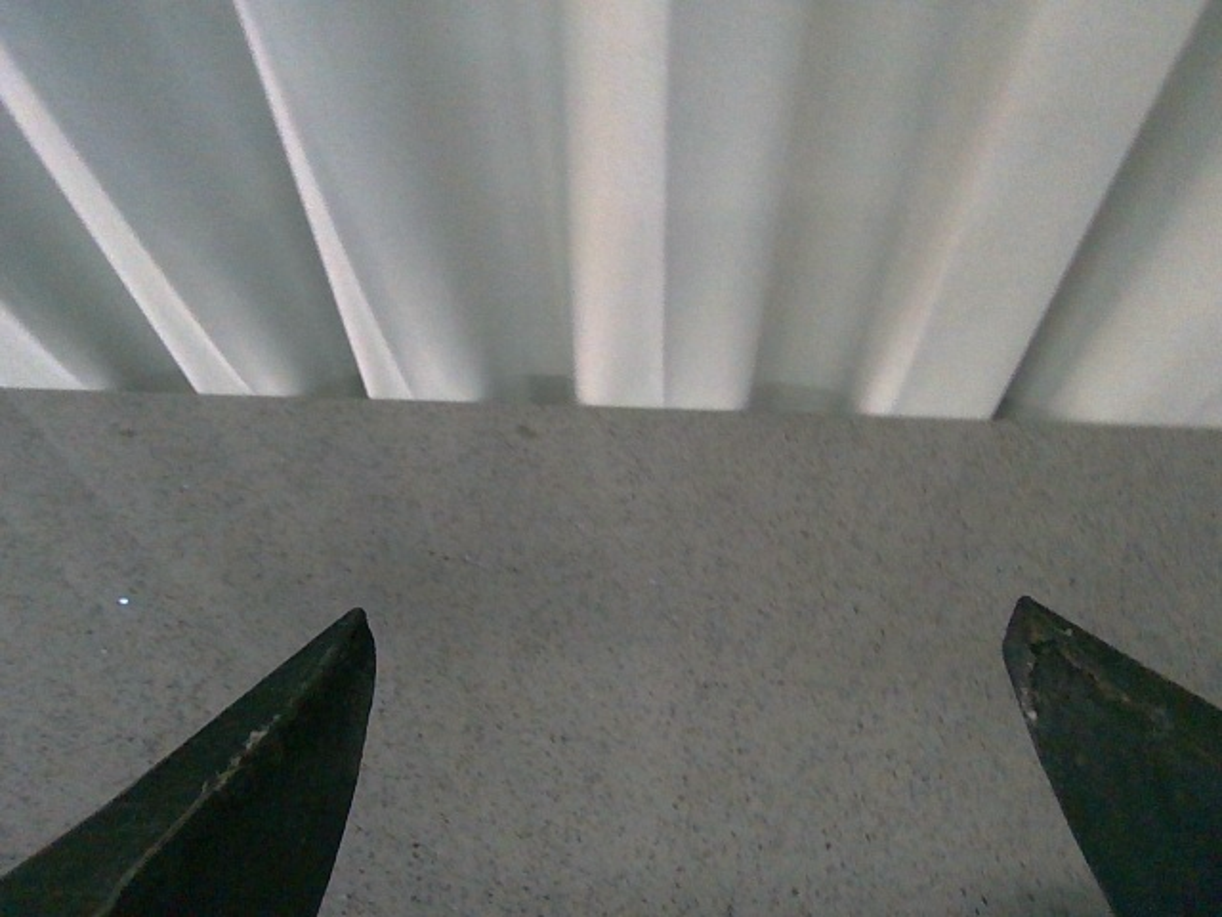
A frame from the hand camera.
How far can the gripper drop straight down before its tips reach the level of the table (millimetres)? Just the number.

290

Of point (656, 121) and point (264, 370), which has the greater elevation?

point (656, 121)

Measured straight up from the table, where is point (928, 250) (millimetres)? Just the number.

138

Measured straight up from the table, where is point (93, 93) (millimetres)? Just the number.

228

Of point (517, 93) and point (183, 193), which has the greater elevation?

point (517, 93)

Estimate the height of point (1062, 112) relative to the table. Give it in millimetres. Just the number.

224

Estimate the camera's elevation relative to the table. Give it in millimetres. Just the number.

381

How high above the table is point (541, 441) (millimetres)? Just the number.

0

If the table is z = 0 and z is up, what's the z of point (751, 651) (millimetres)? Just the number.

0

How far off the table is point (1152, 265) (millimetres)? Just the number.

132

